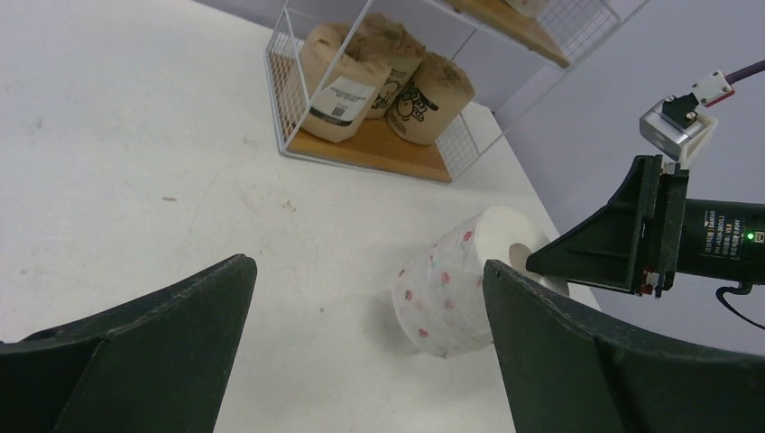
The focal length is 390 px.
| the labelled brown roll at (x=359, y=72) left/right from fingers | 2 cm to the left. |
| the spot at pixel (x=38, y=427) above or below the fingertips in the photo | Below. |
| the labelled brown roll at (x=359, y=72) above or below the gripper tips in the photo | Above. |
